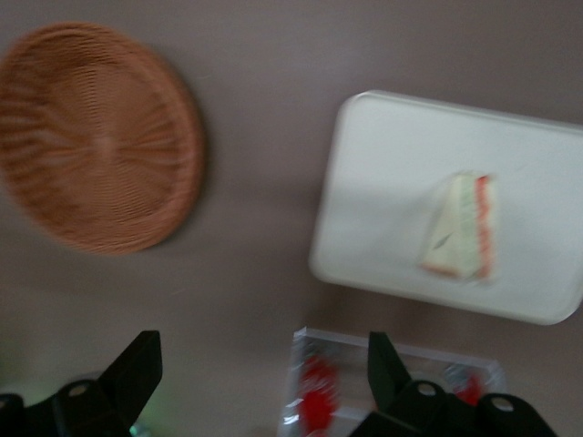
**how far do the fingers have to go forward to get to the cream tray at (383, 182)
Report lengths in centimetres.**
32.7 cm

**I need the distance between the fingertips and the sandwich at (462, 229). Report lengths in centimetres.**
40.6 cm

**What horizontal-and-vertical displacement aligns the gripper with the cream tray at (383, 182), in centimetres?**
right 13.4 cm, up 5.4 cm

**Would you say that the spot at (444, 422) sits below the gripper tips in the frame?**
yes

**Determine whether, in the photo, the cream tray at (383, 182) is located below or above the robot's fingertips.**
above

